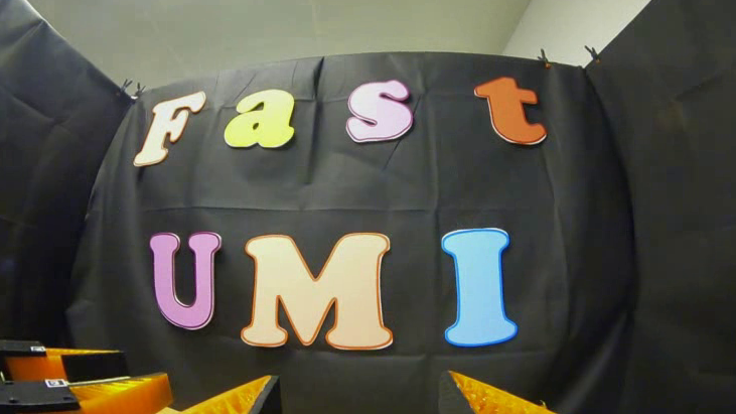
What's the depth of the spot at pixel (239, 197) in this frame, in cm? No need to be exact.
about 83 cm
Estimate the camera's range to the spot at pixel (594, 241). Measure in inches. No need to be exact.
about 27 in
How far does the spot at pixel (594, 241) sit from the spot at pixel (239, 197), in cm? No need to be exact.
about 96 cm
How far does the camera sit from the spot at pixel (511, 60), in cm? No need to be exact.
about 99 cm
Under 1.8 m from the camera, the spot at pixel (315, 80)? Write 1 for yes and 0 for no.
1
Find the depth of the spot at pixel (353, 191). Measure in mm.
about 815 mm
